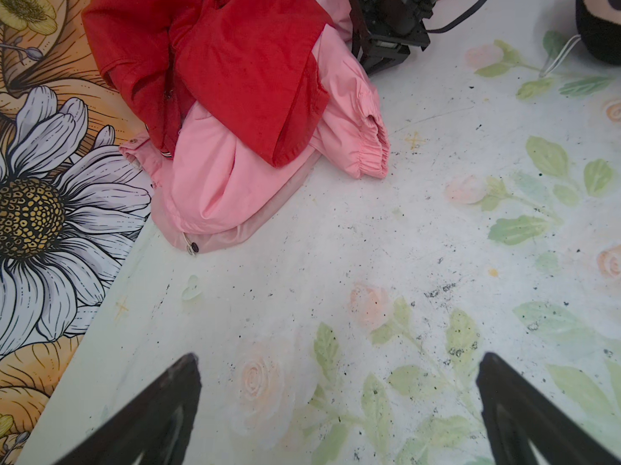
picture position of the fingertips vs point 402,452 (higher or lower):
Higher
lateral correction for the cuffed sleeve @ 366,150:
Right
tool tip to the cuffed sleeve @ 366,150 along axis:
10.4 inches
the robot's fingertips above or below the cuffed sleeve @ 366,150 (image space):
Below
